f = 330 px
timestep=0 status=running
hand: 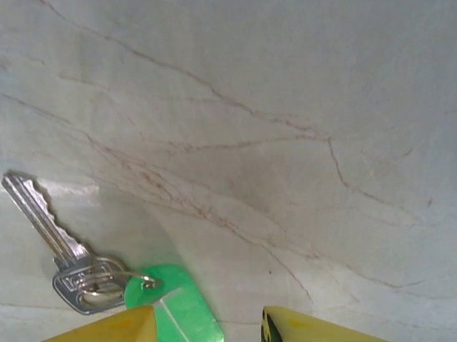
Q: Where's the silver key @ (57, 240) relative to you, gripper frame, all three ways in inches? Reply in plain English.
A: The move is 1.8 in to the left, 0.7 in up and 0.6 in forward.
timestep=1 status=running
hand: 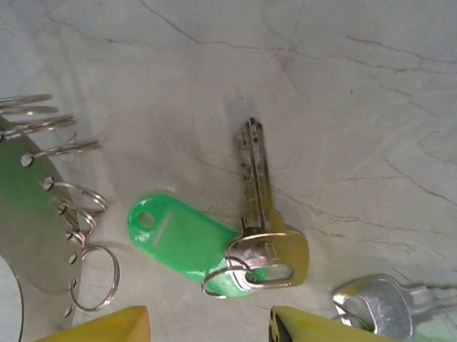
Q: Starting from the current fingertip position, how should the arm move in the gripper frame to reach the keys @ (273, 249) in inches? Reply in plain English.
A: Roughly 0.8 in to the right, 0.6 in up and 0.6 in forward.
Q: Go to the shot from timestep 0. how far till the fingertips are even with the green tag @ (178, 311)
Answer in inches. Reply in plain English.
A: Approx. 0.4 in.
